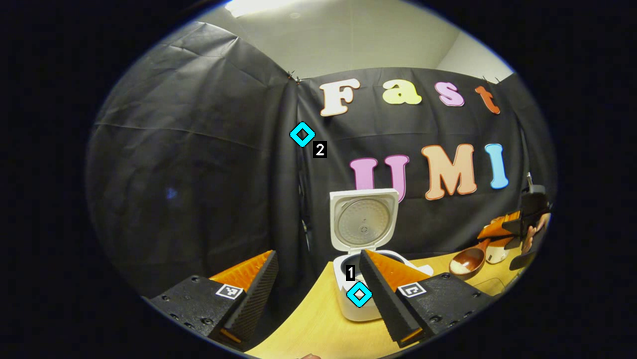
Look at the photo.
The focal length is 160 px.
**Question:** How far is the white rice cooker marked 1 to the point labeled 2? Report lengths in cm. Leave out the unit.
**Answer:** 88.2

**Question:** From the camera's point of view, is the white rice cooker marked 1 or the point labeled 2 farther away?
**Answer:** point labeled 2

